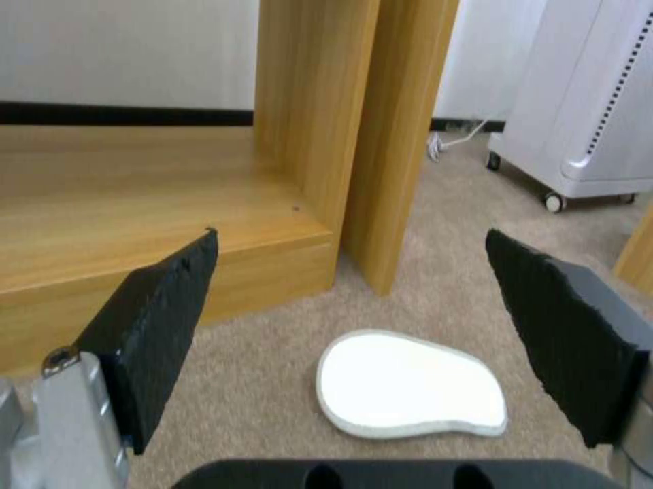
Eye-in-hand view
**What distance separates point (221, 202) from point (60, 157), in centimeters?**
About 26.0 cm

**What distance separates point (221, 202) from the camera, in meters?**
About 0.524 m

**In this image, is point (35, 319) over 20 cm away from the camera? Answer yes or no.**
Yes

